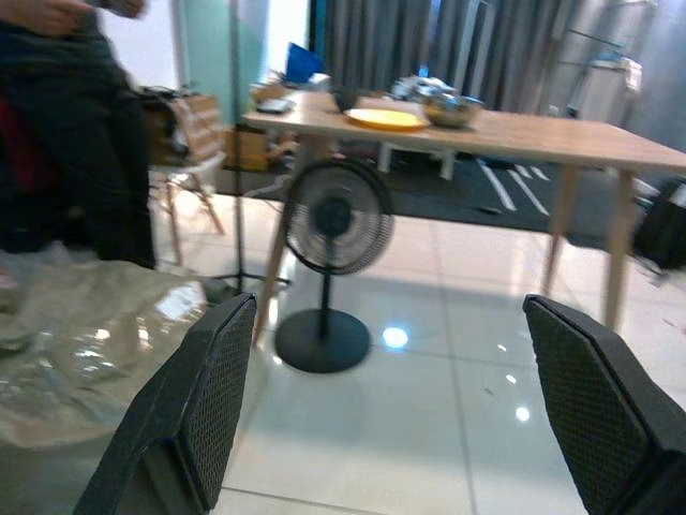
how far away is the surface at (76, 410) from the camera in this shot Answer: I'd estimate 65.7 centimetres.
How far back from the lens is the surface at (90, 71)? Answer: Looks like 101.6 centimetres.
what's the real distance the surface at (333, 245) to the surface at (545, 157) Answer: approx 54.9 centimetres
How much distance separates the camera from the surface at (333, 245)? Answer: The depth is 115.6 centimetres.
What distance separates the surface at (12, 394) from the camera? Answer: 65.3 centimetres.
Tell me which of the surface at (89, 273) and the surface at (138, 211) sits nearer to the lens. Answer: The surface at (89, 273), it seems.
